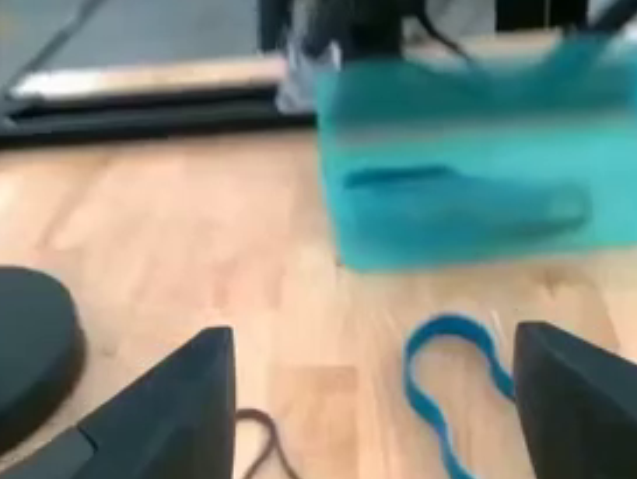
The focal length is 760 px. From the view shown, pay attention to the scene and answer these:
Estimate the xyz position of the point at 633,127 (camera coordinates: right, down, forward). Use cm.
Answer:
(24.2, -8.7, 58.5)

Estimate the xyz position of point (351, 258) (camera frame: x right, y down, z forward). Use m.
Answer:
(0.020, 0.011, 0.473)

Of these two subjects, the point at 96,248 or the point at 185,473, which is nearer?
the point at 185,473

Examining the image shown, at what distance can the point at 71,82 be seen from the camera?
782mm

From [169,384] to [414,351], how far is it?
34.0 centimetres

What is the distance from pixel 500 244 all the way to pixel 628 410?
1.301 ft

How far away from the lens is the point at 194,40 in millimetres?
3191

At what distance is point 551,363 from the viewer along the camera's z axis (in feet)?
0.307

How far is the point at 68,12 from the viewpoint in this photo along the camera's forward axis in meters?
3.802

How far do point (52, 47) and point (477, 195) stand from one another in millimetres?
3153

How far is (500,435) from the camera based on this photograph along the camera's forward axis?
1.200 feet

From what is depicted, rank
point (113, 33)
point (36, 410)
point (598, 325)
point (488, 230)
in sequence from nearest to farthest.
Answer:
1. point (36, 410)
2. point (598, 325)
3. point (488, 230)
4. point (113, 33)

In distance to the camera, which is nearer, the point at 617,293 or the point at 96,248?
the point at 617,293

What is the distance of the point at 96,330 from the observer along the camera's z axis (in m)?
0.459

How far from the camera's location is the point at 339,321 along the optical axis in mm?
444

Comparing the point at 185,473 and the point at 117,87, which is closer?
the point at 185,473

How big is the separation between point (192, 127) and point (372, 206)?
0.884 feet

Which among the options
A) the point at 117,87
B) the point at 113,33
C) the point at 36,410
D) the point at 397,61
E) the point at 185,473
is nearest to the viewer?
the point at 185,473

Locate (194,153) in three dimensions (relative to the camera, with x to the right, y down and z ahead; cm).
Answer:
(-10.5, -7.3, 63.7)

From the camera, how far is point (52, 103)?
70.8cm

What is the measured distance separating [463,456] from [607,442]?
0.290 m

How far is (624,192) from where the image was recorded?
445mm

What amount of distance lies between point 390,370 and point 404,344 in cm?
1.6
